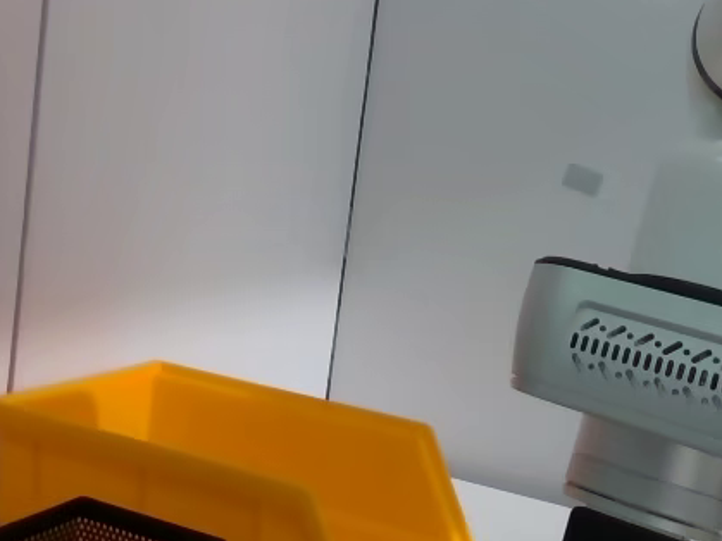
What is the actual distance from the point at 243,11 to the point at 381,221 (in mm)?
261

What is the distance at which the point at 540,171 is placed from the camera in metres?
0.859

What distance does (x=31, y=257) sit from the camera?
555 mm

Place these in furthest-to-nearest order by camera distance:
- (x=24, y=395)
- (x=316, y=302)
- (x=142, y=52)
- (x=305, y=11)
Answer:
(x=316, y=302)
(x=305, y=11)
(x=142, y=52)
(x=24, y=395)

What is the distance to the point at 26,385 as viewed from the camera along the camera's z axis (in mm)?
569

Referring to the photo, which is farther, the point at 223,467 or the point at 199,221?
the point at 199,221

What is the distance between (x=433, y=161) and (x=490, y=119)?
6.0cm

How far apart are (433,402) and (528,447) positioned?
0.291 ft

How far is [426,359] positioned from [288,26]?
30.8 centimetres

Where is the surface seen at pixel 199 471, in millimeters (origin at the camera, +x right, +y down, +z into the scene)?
(-71, 88, 468)

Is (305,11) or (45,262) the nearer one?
(45,262)

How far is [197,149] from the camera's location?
0.681 meters

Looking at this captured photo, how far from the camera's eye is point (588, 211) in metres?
0.847

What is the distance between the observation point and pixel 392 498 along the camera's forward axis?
0.567m

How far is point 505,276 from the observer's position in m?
0.873

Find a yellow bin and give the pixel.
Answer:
[255,497]

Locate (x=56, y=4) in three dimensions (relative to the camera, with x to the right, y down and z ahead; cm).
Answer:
(-15.5, -13.6, 54.2)

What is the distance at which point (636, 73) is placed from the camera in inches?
32.61
